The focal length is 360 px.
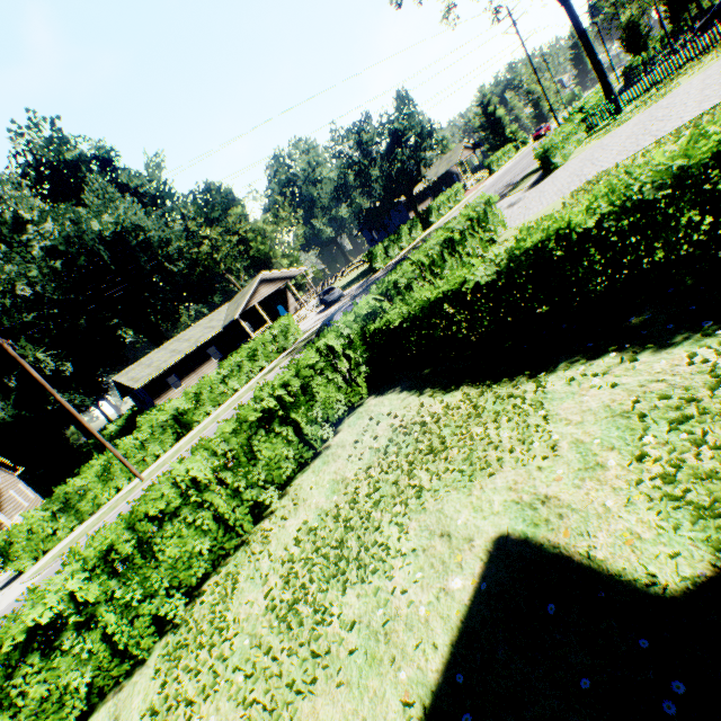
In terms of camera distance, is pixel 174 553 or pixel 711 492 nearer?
pixel 711 492

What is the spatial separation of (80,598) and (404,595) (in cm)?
499

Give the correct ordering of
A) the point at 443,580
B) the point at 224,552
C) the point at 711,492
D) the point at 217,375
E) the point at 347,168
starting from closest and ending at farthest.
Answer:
the point at 711,492 < the point at 443,580 < the point at 224,552 < the point at 217,375 < the point at 347,168

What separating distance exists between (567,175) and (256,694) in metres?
22.5

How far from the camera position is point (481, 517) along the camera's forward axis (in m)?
4.36

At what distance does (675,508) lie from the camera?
119 inches

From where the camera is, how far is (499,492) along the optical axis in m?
4.50

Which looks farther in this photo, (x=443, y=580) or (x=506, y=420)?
(x=506, y=420)

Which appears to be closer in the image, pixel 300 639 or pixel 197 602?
pixel 300 639

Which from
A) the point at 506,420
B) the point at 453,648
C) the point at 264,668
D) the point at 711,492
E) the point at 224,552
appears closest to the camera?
the point at 711,492

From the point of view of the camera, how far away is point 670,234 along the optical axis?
5.09 m

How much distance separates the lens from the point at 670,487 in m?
3.16

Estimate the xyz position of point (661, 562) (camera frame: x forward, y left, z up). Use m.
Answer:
(2.79, -2.33, -1.57)

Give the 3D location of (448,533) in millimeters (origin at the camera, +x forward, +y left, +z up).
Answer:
(4484, -1100, -2151)

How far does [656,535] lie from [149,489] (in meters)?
7.86

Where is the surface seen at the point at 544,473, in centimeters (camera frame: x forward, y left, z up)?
(427, -218, -134)

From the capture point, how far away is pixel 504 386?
6.39 metres

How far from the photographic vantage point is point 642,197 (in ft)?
16.6

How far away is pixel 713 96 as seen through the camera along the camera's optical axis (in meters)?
11.8

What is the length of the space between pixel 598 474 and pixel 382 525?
293cm

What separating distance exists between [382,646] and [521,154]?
62.9 meters

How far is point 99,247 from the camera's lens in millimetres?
39781

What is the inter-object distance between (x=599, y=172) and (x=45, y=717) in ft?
66.4
